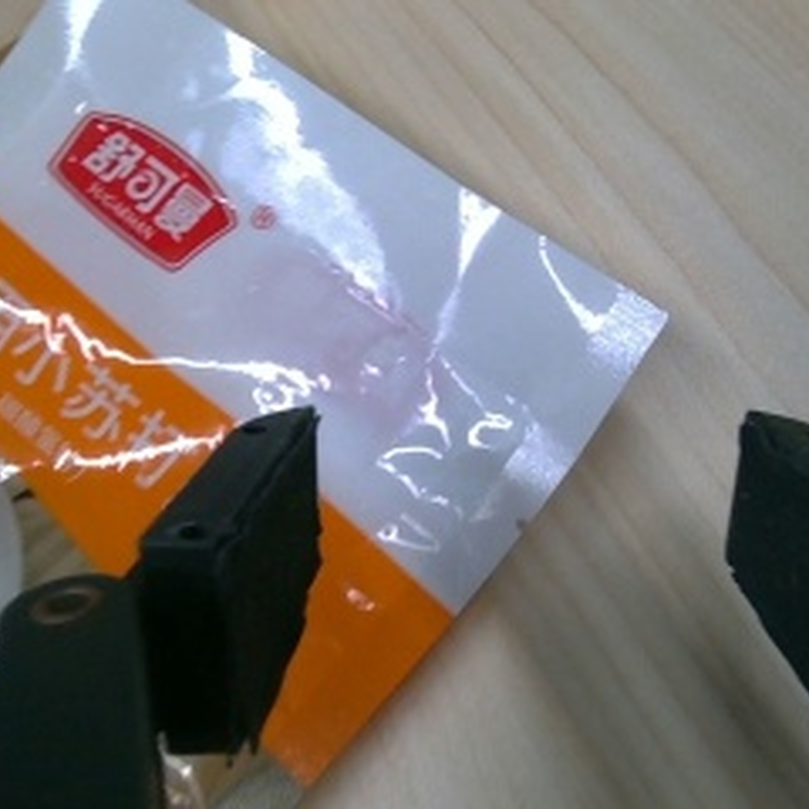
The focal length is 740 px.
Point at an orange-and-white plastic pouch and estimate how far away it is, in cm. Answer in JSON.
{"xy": [173, 261], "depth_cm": 14.5}
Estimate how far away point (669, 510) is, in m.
0.131
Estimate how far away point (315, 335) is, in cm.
13.8
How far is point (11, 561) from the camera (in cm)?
13.5
